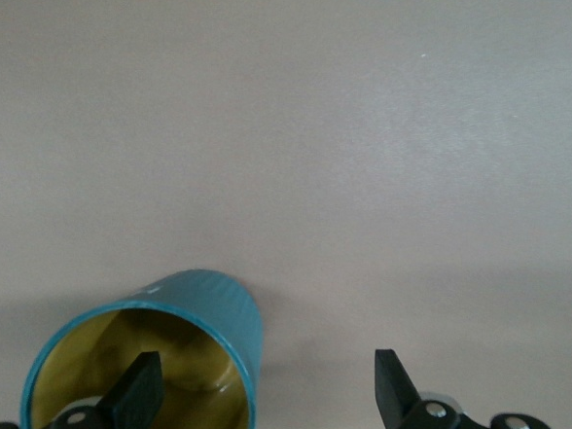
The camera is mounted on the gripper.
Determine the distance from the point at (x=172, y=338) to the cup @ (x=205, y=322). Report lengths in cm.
Approx. 9.0 centimetres.
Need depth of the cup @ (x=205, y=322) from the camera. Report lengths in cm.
Approx. 14.8 centimetres.
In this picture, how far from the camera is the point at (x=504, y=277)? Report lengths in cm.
Approx. 22.6 centimetres.
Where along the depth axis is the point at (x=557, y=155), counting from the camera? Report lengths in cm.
Approx. 22.6 centimetres.
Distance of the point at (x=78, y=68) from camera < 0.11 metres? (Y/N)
N.
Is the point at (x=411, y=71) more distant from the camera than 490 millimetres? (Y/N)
N.
